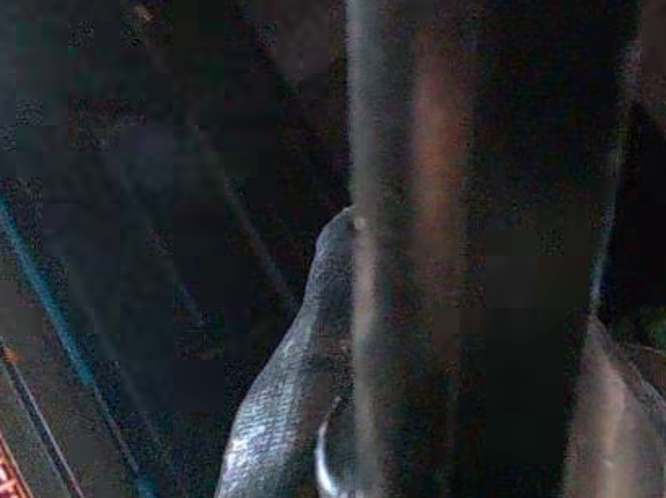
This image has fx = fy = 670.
Looking at this photo, what's the depth of the point at <451, 217>? A rough figure will do. Tell me briefly.
Answer:
Roughly 0.05 m from the viewpoint.
Quick one: depth of the point at <334, 381>? A rough figure will do. Answer in a sentence.
Answer:
The point at <334, 381> sits about 0.07 m away.
Given 0.8 m, is the point at <8, 497> nearer the camera than that? Yes or no?
Answer:
yes
How far is the point at <451, 217> away from the point at <57, 474>? A rough figure will do. Answer in a sentence.
Answer:
My estimate is 0.63 m.
